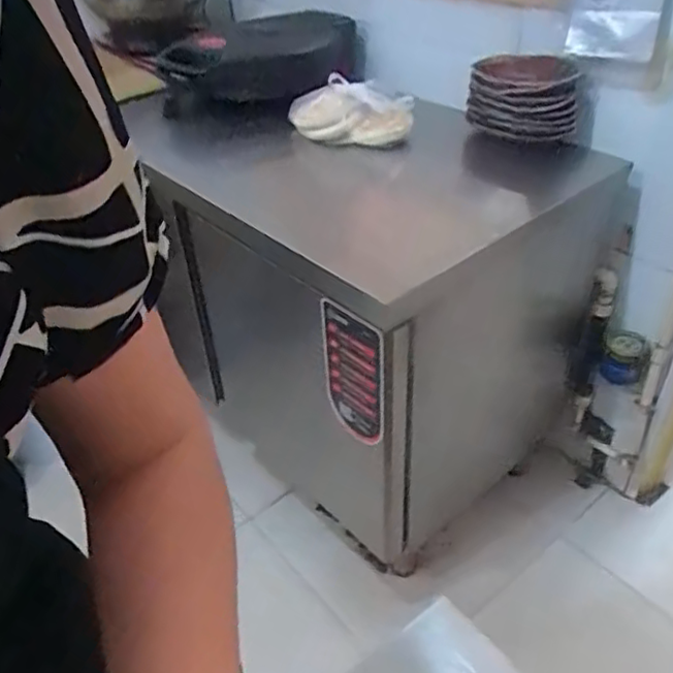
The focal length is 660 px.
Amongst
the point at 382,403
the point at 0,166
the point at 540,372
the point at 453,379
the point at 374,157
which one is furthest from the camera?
the point at 453,379

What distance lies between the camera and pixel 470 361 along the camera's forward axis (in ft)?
5.397

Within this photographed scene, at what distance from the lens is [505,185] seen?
3.735ft

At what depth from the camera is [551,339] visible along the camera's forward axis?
1.471 m

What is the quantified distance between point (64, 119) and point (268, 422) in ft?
3.516

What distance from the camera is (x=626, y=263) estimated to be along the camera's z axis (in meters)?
1.281

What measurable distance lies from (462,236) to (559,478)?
811mm

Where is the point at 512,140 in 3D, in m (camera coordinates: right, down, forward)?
(0.330, -0.367, 1.231)

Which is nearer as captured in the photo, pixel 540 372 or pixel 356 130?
pixel 356 130

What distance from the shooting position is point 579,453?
1.552 m

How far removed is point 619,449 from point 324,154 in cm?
92.1

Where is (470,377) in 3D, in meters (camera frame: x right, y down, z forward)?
(0.341, 0.104, 1.675)

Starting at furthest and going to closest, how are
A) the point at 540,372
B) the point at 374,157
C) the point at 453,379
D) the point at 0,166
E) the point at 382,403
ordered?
the point at 453,379
the point at 540,372
the point at 374,157
the point at 382,403
the point at 0,166

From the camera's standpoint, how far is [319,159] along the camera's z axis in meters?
1.351

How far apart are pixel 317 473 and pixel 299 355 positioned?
10.52 inches

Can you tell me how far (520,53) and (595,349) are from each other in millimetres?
623

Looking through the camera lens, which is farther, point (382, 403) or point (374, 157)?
point (374, 157)

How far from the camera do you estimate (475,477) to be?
171.9cm

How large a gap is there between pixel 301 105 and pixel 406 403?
67.9 centimetres

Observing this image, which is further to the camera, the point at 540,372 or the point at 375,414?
the point at 540,372

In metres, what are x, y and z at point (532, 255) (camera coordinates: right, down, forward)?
(0.404, -0.167, 1.355)

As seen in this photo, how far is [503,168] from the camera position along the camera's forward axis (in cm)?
117.4

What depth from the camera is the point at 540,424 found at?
1.595m
